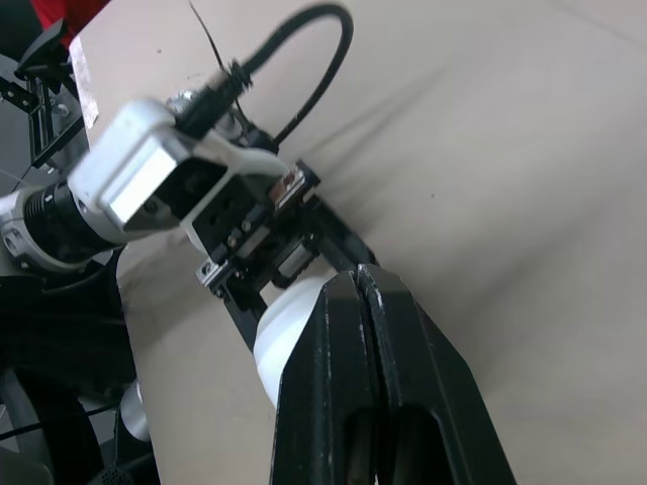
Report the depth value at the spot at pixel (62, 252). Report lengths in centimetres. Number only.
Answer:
25.8
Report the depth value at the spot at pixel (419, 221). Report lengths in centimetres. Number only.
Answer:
22.5
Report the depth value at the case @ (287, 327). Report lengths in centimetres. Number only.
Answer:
13.2
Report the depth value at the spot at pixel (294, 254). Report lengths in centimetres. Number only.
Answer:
18.6
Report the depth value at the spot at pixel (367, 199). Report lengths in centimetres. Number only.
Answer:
24.6
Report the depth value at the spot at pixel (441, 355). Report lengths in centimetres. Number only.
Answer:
6.5
